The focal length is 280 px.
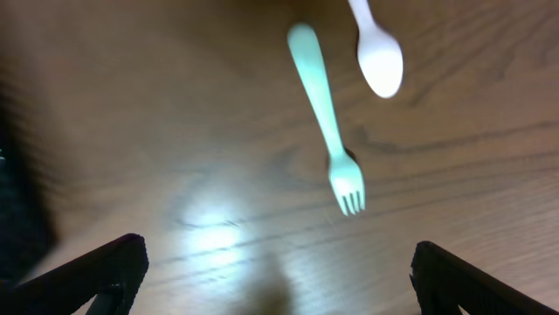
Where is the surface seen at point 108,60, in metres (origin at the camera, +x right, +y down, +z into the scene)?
(-0.129, -0.073, 0.215)

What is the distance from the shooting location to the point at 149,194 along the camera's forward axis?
23.7 cm

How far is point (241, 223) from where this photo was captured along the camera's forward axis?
9.69 inches

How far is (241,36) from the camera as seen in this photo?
0.22 meters

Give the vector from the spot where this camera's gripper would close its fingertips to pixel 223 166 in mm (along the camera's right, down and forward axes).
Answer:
(-44, -26, 141)

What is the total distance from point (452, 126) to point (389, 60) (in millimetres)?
79

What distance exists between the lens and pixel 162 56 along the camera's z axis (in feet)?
0.71

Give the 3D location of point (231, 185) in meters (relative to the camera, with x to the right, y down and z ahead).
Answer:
(-0.038, 0.025, 0.239)

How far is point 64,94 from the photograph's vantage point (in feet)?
0.72

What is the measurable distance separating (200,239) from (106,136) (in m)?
0.12

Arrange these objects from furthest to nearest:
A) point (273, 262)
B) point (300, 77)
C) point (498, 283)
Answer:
point (273, 262)
point (300, 77)
point (498, 283)

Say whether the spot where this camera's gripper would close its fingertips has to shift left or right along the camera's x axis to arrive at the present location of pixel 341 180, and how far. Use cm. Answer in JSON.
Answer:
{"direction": "right", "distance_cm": 5.5}

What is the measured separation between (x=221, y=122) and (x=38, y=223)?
0.17m

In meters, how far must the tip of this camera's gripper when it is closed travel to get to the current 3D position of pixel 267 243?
0.16

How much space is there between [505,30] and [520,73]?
37 millimetres

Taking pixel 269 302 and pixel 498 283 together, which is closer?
pixel 498 283

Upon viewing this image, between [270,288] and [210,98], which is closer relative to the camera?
[210,98]

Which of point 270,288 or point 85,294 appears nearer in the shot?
point 85,294

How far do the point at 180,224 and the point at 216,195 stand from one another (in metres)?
0.04

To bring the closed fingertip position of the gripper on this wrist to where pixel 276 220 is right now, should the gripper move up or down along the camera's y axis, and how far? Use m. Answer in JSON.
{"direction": "down", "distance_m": 0.021}

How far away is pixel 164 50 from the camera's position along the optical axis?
0.22m

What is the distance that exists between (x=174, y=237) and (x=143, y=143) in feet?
0.28

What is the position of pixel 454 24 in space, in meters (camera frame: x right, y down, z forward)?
(0.140, -0.103, 0.221)

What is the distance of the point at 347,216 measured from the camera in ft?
0.82

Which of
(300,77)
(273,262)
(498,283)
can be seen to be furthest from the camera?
(273,262)

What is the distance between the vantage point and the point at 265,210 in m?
0.24

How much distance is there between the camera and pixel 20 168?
0.22 m
